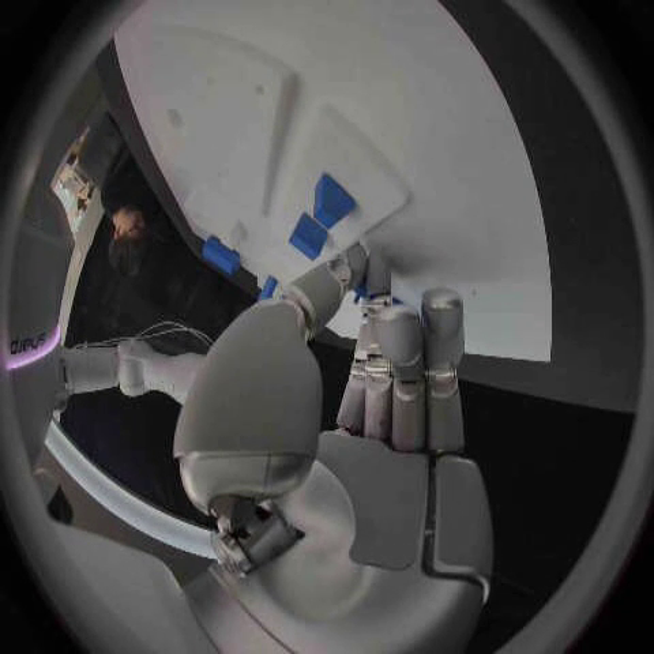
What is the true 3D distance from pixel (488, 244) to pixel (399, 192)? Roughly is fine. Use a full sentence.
distance from pixel (488, 244) to pixel (399, 192) is roughly 5 cm
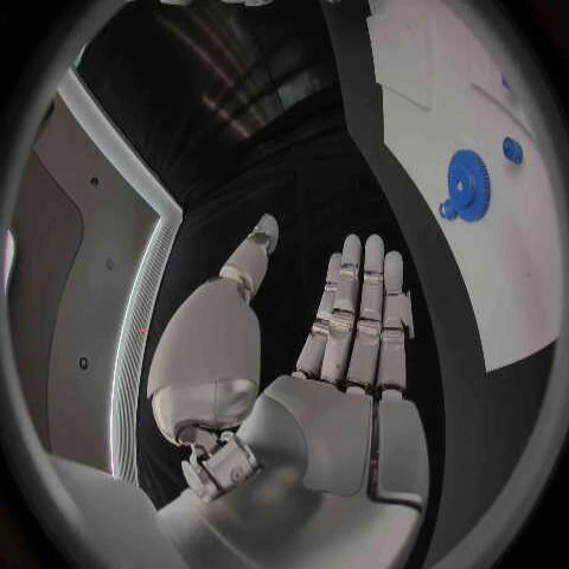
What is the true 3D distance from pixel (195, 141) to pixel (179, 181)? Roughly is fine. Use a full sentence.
distance from pixel (195, 141) to pixel (179, 181) is roughly 54 cm
